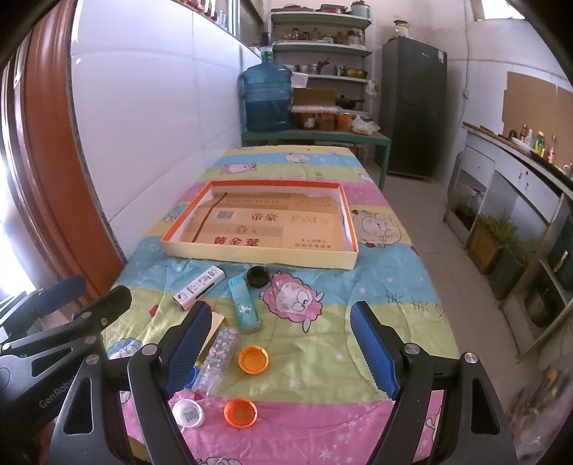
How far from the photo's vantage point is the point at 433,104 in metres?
1.42

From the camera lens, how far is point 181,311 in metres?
0.26

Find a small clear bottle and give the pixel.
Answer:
(218, 361)

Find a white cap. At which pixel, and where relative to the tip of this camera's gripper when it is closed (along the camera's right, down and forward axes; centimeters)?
(188,413), offset (-9.3, 12.9, 2.5)

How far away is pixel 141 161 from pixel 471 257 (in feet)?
5.31

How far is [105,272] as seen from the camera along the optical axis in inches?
11.04

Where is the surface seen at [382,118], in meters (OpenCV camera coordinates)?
(0.998, -1.257, 1.780)

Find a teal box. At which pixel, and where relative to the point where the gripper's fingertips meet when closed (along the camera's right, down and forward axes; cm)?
(244,304), offset (-4.6, 3.4, 12.3)

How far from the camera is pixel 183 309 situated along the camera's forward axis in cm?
25.5

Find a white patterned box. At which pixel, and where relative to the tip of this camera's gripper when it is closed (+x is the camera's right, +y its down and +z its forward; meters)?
(199, 286), offset (-0.111, 0.019, 0.146)

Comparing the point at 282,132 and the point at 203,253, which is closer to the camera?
the point at 203,253

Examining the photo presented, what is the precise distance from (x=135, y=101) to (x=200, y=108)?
31.6 centimetres

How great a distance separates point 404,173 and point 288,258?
2.20m

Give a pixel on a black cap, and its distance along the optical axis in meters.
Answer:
[258, 276], 0.291 meters

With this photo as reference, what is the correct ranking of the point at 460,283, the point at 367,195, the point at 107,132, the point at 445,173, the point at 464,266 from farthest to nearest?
1. the point at 445,173
2. the point at 464,266
3. the point at 460,283
4. the point at 367,195
5. the point at 107,132

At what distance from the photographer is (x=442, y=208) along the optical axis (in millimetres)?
1488

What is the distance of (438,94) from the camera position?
52.33 inches

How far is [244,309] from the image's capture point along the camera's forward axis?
0.25 meters

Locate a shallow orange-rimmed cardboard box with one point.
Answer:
(258, 258)

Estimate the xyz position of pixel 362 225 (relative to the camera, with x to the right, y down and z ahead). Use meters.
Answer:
(0.150, -0.036, 0.390)

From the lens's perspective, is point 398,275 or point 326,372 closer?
point 326,372

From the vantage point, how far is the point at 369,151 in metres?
2.15

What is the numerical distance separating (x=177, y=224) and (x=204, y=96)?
51.0cm
